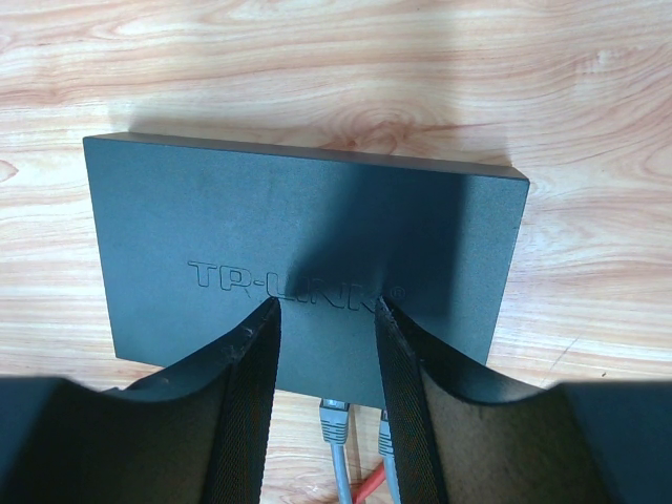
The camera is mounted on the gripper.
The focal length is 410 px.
What's the camera's distance to the switch seen at x=303, y=210 (meters)? Answer in a sentence.

The range from the camera to the switch seen at x=303, y=210 is 0.141 m.

Depth-wise, which is further back, the point at x=297, y=183 or the point at x=160, y=88? Answer in a sentence.

For the point at x=297, y=183 versus the point at x=160, y=88, the deeper object is the point at x=160, y=88.

Estimate the distance from the camera to the point at x=207, y=327. Use meters. Answer in a sentence.

From where the picture was taken, the point at x=207, y=327 is about 0.168 m away.

Does the point at x=588, y=270 or the point at x=348, y=464 sit farther from the camera? Answer in a sentence.

Between the point at x=588, y=270 and the point at x=348, y=464, the object deeper in the scene is the point at x=348, y=464.

I want to know how far the point at x=85, y=112 is from the camera. Use meters. Answer in a sentence.

In camera coordinates, the point at x=85, y=112 has a depth of 0.173 m.

distance camera the point at x=142, y=172
Use meters. Answer in a sentence.

The estimated depth of the point at x=142, y=172 from the camera is 0.149 m.

How far apart, point to point, are the point at x=207, y=327 and the point at x=142, y=172 (meters)? Answer in a sentence.

In the real scene, the point at x=207, y=327 and the point at x=142, y=172 are separated by 0.066 m, point to point.

